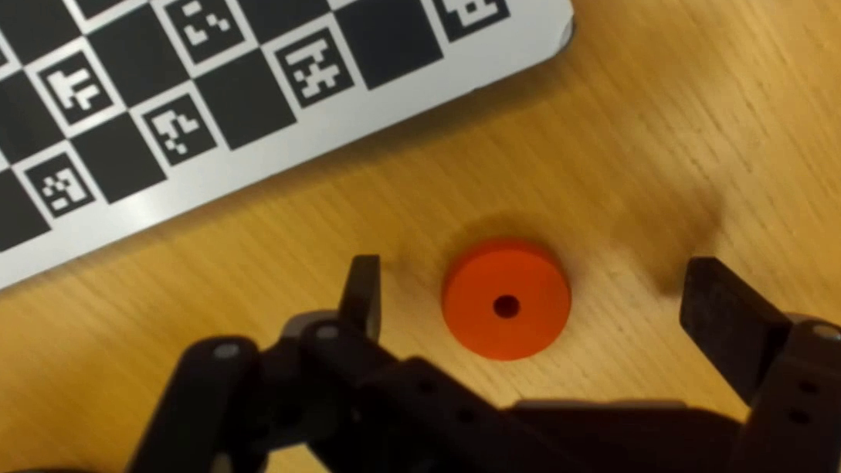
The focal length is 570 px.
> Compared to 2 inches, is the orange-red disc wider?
No.
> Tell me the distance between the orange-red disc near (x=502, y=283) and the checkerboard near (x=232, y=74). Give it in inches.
3.6 inches.
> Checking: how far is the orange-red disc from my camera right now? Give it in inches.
6.3 inches.
